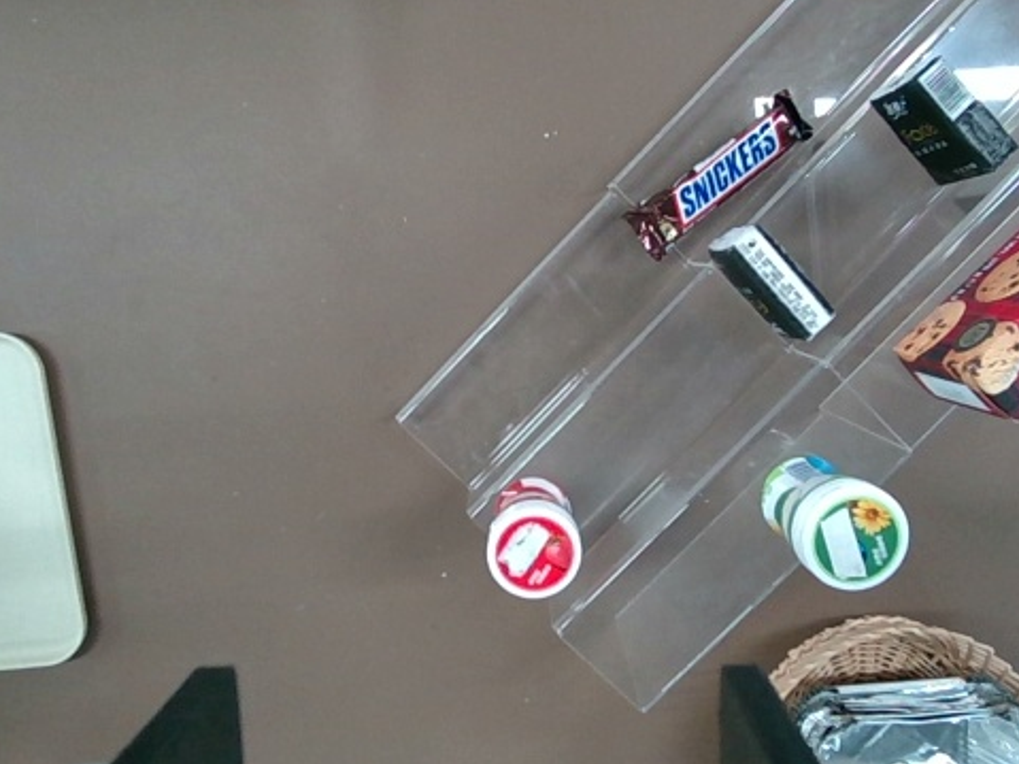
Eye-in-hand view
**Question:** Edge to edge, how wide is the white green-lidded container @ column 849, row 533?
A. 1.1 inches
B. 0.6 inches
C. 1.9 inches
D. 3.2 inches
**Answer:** C.

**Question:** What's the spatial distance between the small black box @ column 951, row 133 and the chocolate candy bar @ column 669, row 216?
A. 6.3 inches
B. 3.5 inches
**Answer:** A.

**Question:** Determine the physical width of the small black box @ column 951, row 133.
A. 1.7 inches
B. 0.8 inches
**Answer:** A.

